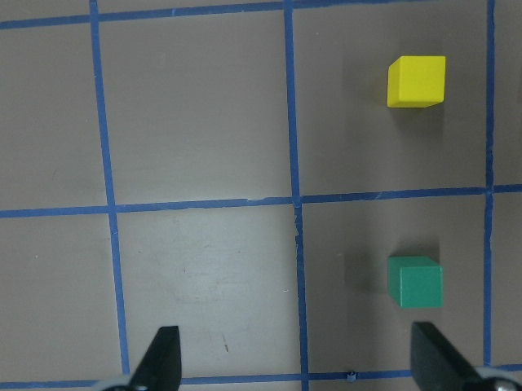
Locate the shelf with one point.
No shelf in view, so I can't say.
